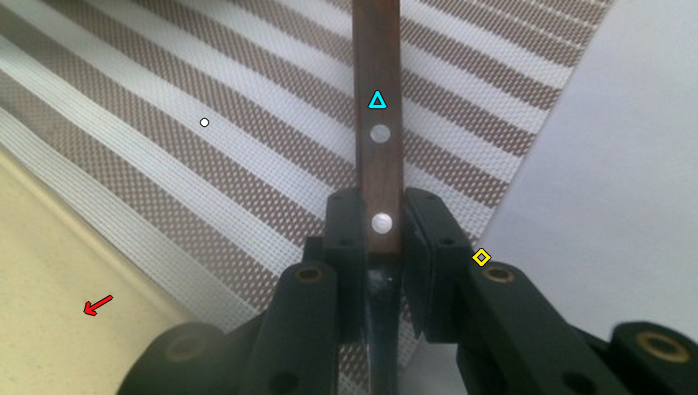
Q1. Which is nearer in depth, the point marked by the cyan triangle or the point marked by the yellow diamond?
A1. the point marked by the cyan triangle

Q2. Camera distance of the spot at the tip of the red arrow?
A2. 108 mm

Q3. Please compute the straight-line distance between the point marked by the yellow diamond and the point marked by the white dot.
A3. 109 mm

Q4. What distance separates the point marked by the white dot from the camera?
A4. 134 mm

